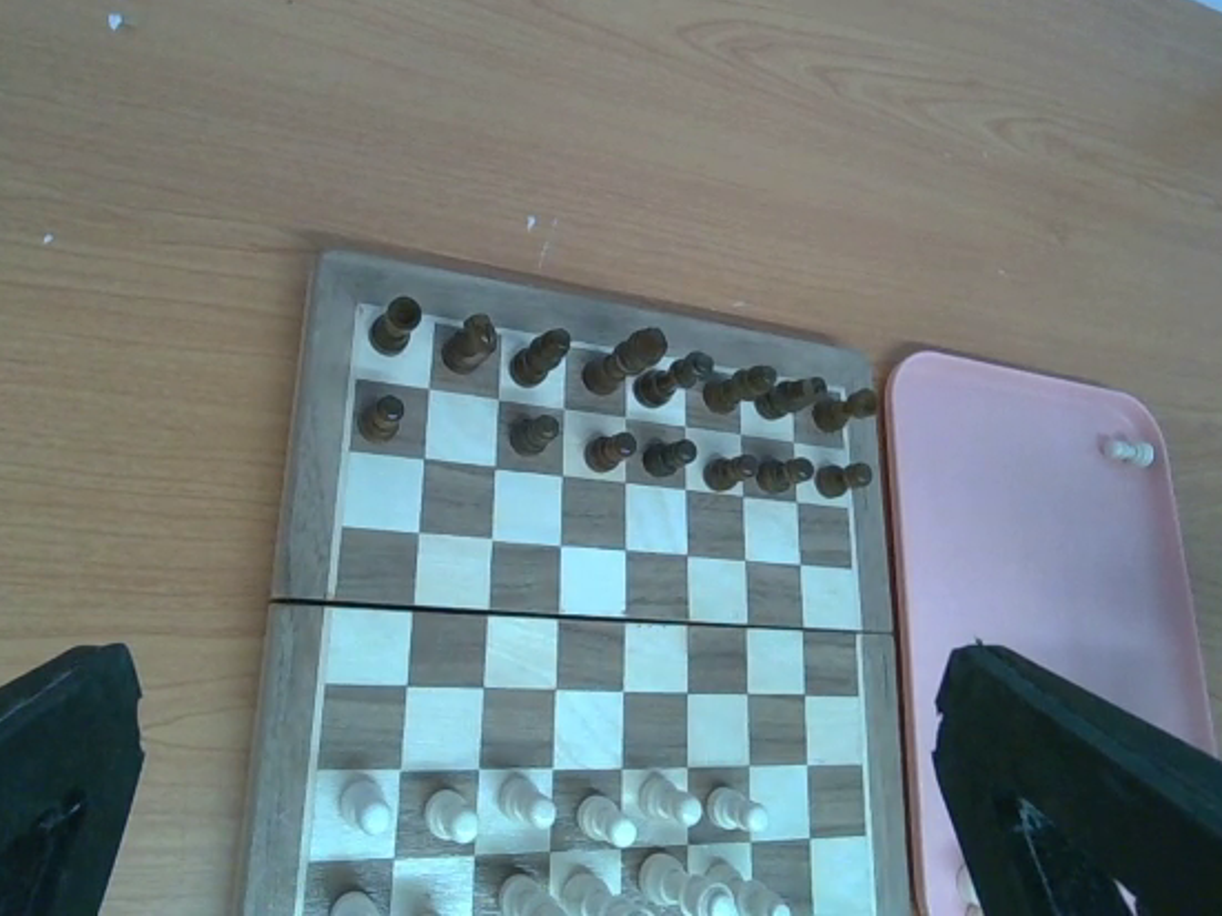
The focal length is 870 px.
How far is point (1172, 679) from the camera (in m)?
0.508
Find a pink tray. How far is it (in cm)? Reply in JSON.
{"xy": [1036, 544], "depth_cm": 49.5}
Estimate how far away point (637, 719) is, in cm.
35.8
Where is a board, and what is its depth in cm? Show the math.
Pixel: (431, 544)
Endpoints: (575, 861), (583, 293)
Size in pixels = sqrt((583 - 575)^2 + (861 - 293)^2) = 568 px
Real size ≈ 23.7 cm
Depth = focal length * real size / size in pixels = 870 * 23.7 / 568 = 36.3 cm
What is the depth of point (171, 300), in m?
0.356
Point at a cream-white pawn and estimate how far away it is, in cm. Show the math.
Pixel: (602, 821)
Endpoints: (582, 801), (628, 846)
Size in pixels = sqrt((628 - 582)^2 + (846 - 801)^2) = 64 px
Real size ≈ 2.4 cm
Depth = focal length * real size / size in pixels = 870 * 2.4 / 64 = 32.6 cm
